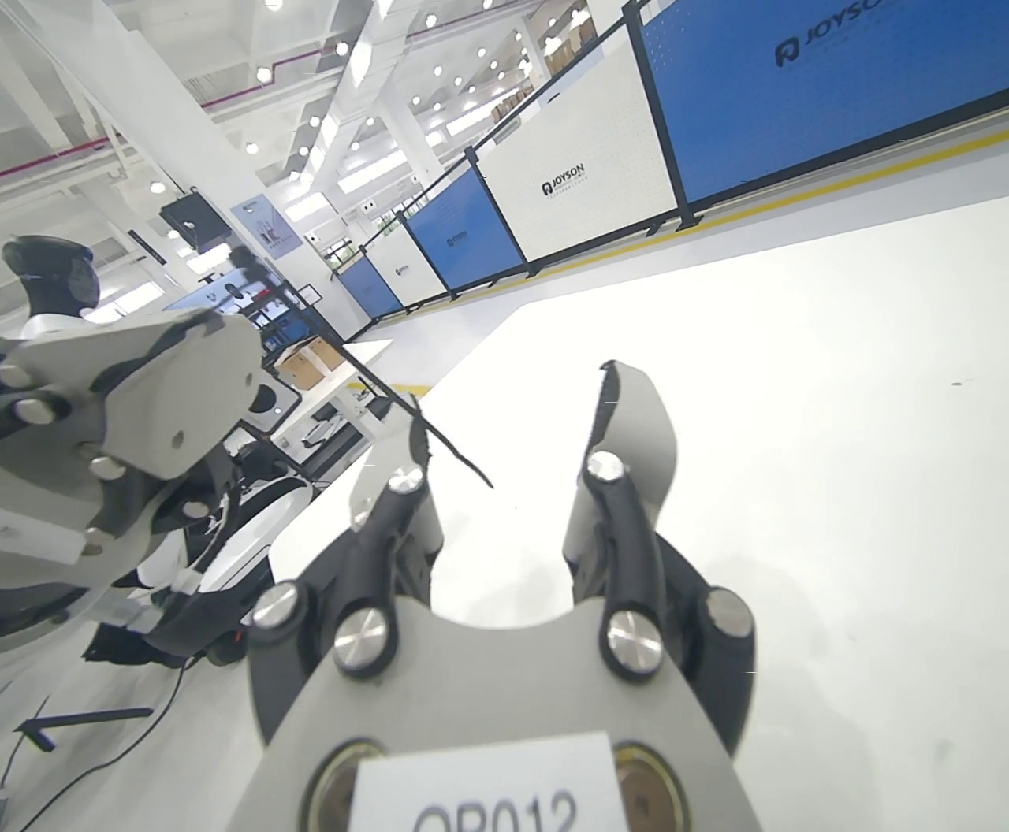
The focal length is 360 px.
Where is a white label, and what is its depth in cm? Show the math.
Position in the image: (480, 779)
Opposite edges: (355, 781), (616, 781)
Apparent size = 616 - 355 = 261 px
Actual size ≈ 3.3 cm
Depth = focal length · actual size / apparent size = 360 · 3.3 / 261 = 4.6 cm
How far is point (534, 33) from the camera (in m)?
5.257
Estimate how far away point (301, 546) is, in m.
0.421
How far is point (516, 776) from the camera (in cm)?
4.4
